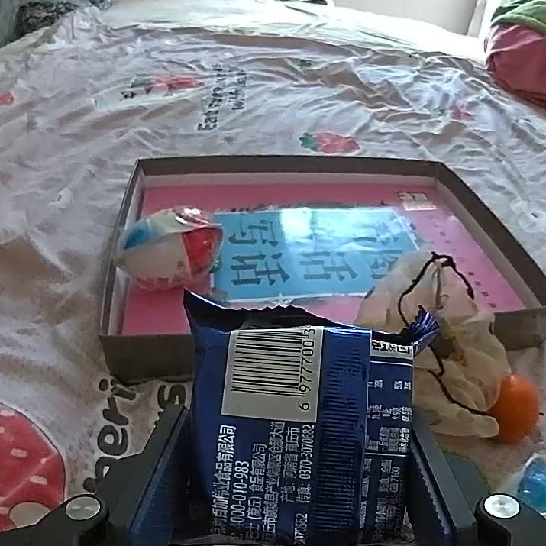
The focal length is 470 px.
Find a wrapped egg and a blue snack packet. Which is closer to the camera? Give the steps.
Wrapped egg: pixel (172, 248), depth ≈ 28.6 cm
Blue snack packet: pixel (305, 426), depth ≈ 10.2 cm
Compare the depths: 10.2 < 28.6
Closer: blue snack packet
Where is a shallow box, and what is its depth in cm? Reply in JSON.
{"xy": [481, 221], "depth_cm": 40.0}
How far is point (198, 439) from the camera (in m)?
0.102
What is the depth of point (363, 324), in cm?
24.0
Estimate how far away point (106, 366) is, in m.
0.261
